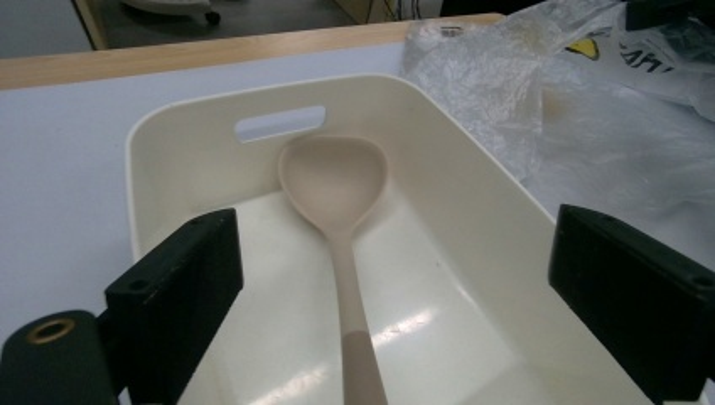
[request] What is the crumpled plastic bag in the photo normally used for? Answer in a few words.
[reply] Carrying or packaging things
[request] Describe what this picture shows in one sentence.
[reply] A beige spoon lies in a cream-coloured tray on a white table, with crumpled plastic to the right and black gripper fingers at both sides.
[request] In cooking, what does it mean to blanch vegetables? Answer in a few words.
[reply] Briefly boil, then cool quickly
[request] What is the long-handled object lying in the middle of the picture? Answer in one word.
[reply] Spoon
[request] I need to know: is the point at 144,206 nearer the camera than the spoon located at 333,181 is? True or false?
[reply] True
